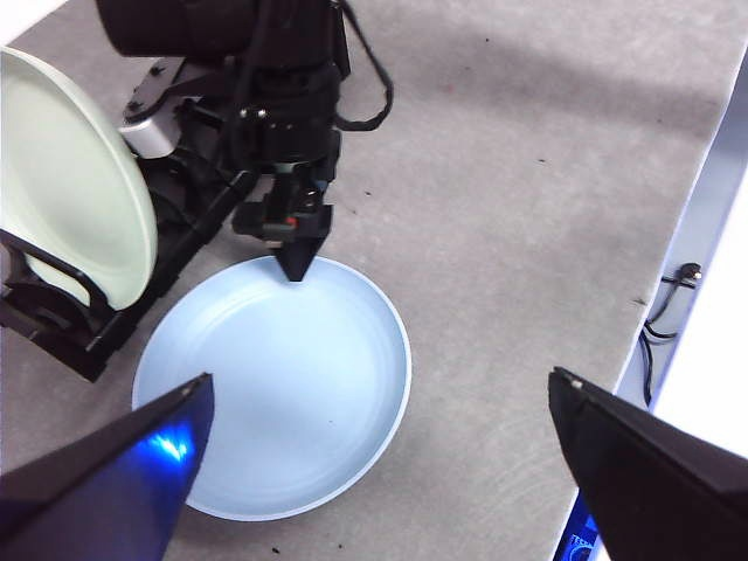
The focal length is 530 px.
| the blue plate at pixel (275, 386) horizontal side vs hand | left |
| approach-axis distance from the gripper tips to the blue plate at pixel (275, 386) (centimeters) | 23 |
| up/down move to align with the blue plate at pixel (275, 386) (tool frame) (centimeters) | down 14 |
